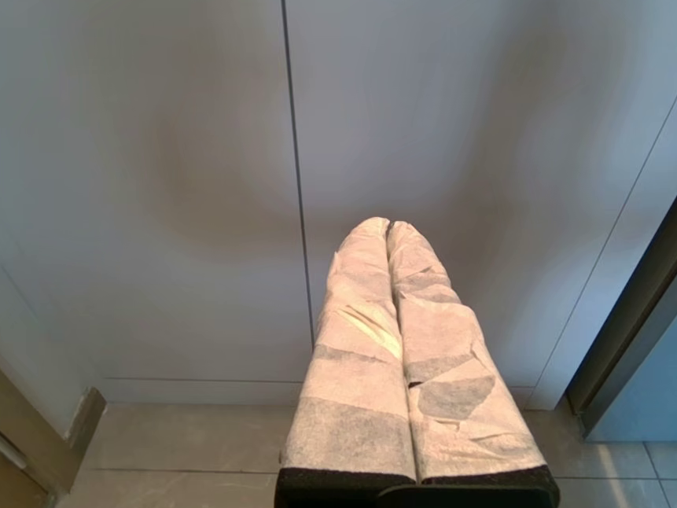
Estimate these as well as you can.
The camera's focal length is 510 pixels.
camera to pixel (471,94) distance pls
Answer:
I'd say 620 mm.
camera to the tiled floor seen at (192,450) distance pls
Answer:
I'd say 1083 mm.
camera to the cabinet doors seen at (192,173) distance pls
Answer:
I'd say 700 mm.
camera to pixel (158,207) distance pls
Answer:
I'd say 742 mm.
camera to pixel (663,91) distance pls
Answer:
I'd say 617 mm.
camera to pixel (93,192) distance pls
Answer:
I'd say 720 mm.
